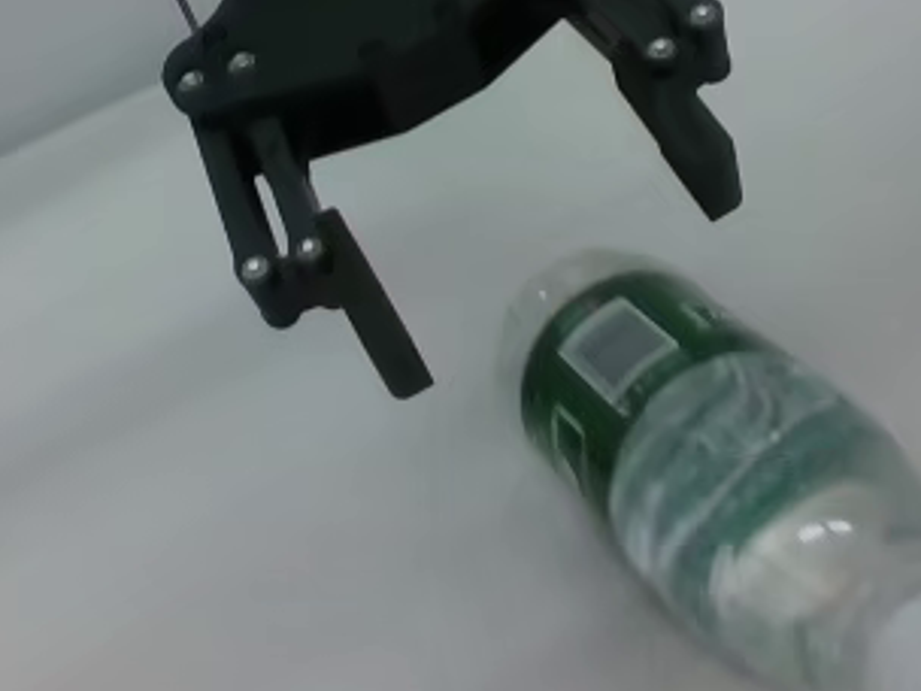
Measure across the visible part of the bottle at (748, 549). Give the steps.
Physical size ≈ 5.9 cm
Edge pixels: (679, 619), (874, 424)
Size in the image = √((874 - 679)² + (619 - 424)²) = 276 px
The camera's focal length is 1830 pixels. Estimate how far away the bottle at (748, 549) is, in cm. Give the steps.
Distance from the camera = focal length · physical size / size in the image = 1830 · 5.9 / 276 = 39.1 cm
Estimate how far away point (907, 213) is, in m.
0.549
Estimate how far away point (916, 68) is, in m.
0.630
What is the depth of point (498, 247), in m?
0.628
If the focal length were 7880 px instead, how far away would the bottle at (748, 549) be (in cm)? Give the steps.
Distance from the camera = focal length · physical size / size in the image = 7880 · 5.9 / 276 = 168.4 cm
